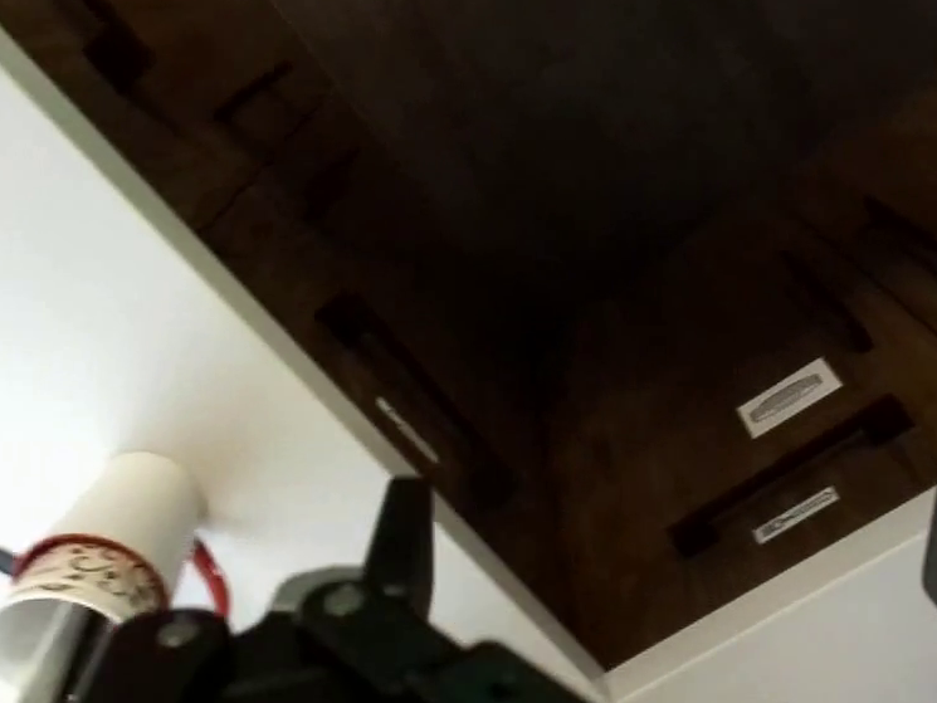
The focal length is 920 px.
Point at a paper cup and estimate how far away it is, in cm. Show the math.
Pixel: (107, 566)
Endpoints: (2, 678), (191, 477)
Apparent size = √((191 − 2)² + (678 − 477)²) = 276 px
Real size ≈ 16.3 cm
Distance from the camera = focal length × real size ÷ apparent size = 920 × 16.3 ÷ 276 = 54.3 cm
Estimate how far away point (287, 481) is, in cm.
62.2
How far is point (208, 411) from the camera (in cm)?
59.6
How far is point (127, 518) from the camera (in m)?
0.543
